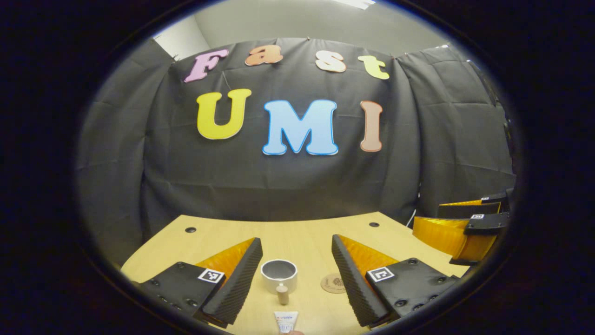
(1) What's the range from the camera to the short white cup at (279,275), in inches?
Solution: 11.5 inches
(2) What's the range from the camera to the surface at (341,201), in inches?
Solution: 30.1 inches
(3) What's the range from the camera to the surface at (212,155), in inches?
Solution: 26.3 inches
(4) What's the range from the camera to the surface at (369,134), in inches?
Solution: 28.0 inches
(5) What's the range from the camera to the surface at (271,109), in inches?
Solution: 26.1 inches
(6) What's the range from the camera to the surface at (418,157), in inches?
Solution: 26.7 inches
